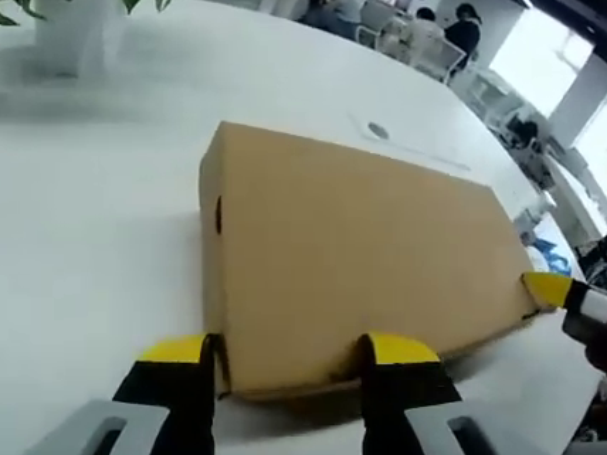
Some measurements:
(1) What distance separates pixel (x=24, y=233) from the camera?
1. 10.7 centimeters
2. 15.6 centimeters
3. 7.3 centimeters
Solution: 2
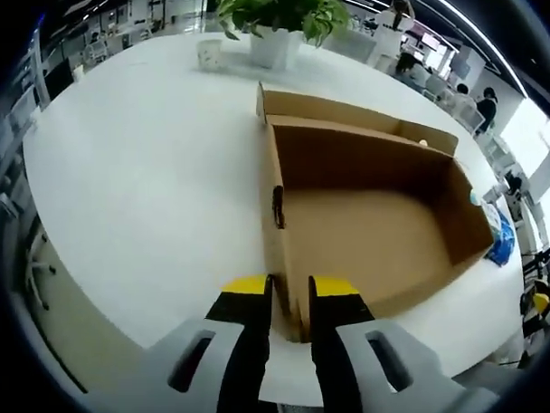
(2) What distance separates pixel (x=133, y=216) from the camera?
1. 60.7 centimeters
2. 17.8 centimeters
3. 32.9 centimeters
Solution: 2
